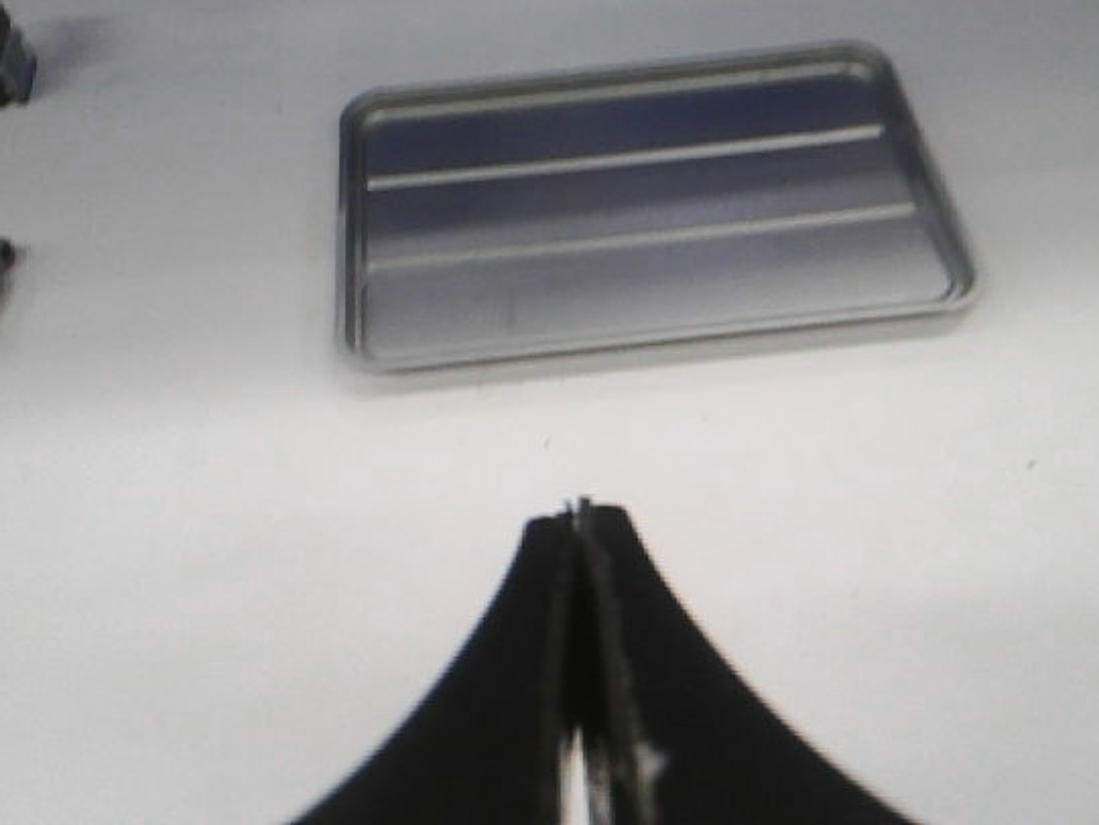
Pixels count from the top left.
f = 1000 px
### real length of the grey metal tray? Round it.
23 cm

